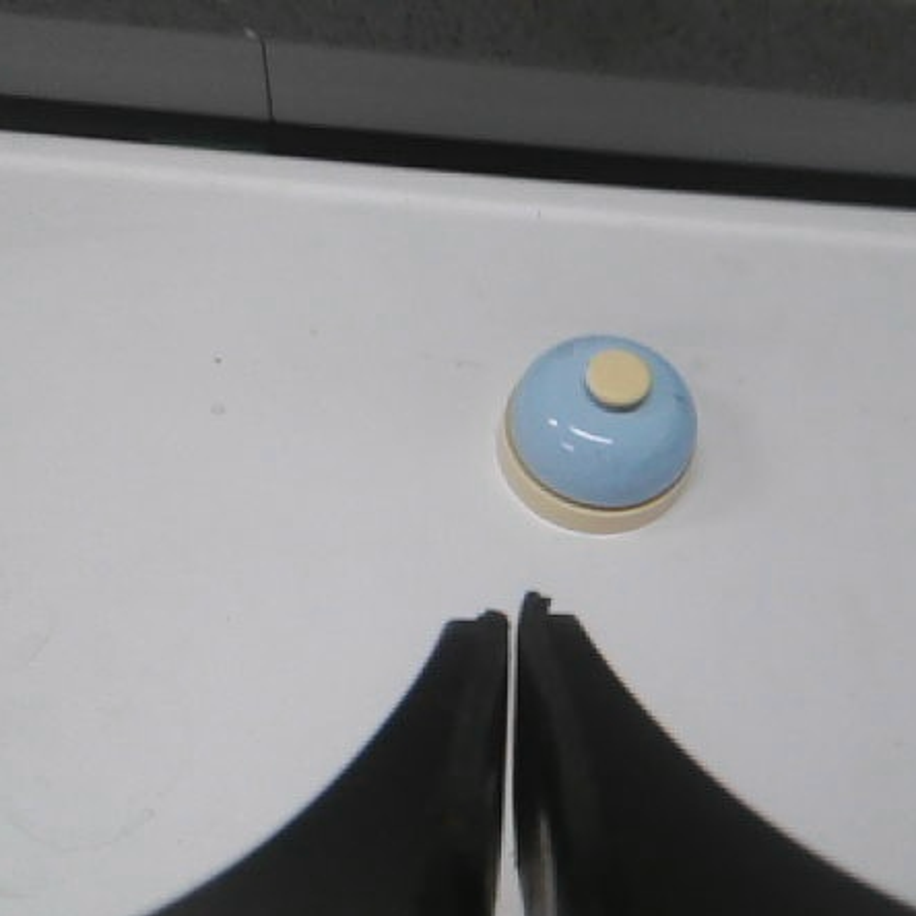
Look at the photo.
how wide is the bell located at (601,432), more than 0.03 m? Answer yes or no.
Yes.
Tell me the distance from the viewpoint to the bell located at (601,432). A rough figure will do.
Roughly 30 cm.
